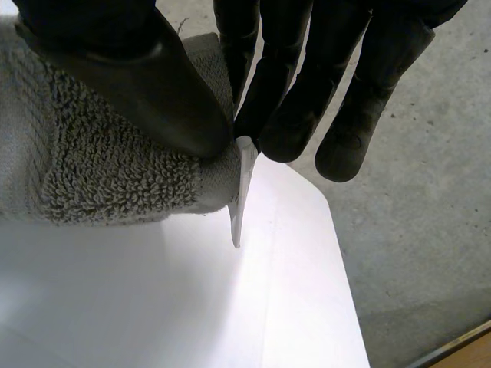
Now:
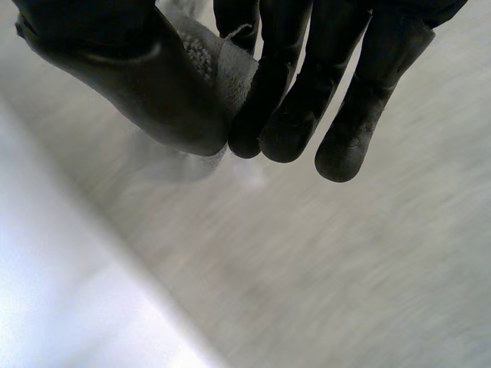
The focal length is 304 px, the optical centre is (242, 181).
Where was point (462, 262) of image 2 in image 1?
out of view
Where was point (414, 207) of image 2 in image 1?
out of view
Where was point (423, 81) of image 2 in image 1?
out of view
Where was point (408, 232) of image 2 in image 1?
out of view
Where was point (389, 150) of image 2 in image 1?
out of view
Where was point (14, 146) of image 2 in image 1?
out of view
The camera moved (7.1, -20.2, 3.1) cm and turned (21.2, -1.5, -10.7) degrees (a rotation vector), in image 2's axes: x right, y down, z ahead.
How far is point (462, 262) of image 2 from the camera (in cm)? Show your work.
Match in image 1: out of view, so can't triangulate
Depth ≈ 52.6 cm
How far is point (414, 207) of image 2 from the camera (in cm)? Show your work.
Match in image 1: out of view, so can't triangulate
Depth ≈ 54.2 cm
